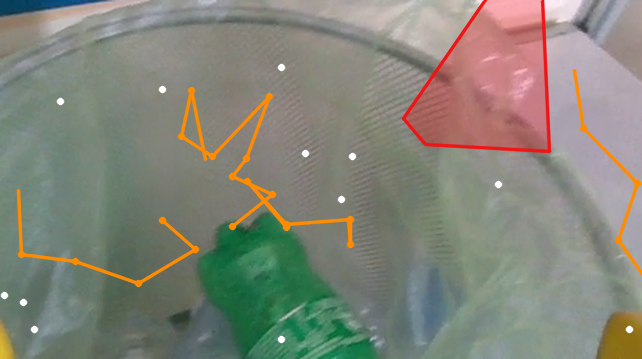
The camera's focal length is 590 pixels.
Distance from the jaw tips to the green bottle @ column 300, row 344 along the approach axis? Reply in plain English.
0.139 m ahead.
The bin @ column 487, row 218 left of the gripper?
No
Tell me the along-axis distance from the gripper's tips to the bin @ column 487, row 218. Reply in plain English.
0.118 m or so.
